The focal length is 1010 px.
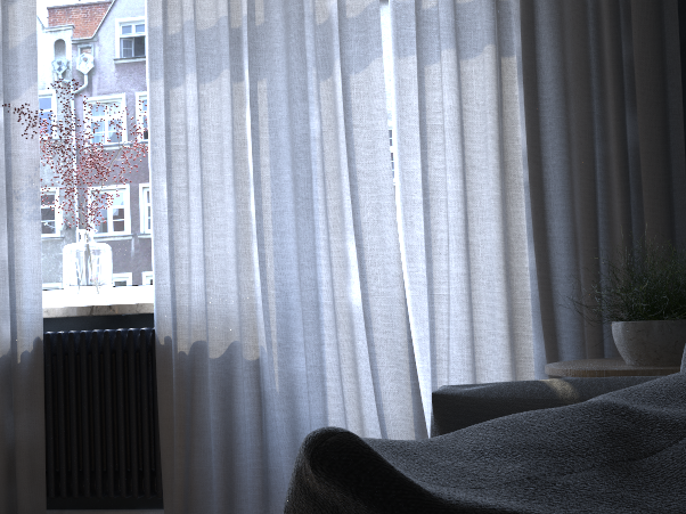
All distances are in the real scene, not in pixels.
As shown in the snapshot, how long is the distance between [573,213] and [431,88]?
62 centimetres

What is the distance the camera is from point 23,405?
144 inches

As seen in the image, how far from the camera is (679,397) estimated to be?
69cm

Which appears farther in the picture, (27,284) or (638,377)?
(27,284)

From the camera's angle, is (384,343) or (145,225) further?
(145,225)

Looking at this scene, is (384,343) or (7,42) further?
(7,42)

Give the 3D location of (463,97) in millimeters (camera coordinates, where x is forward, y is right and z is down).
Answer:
(3314, 396, -525)

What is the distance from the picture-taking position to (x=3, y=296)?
12.2 feet

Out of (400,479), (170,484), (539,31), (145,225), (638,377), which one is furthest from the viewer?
(145,225)

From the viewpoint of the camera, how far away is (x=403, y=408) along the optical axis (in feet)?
10.8

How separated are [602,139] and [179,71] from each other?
1.47 meters

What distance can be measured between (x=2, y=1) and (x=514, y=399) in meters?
2.59

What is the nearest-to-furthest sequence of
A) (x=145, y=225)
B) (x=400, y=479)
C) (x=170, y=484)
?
1. (x=400, y=479)
2. (x=170, y=484)
3. (x=145, y=225)

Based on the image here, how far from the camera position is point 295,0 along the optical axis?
3.46m

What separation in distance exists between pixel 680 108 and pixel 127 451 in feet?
7.36

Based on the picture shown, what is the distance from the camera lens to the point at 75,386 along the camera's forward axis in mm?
3681

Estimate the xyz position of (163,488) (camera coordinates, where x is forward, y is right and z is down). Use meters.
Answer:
(3.57, -0.63, 0.81)

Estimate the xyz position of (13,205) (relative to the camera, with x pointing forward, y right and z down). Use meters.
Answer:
(3.70, -1.18, -0.18)

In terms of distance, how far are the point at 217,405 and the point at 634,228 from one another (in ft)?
4.96

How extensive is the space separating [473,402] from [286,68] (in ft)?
5.69

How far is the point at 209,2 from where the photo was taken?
140 inches

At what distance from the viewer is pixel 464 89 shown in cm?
331

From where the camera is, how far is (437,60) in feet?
11.0
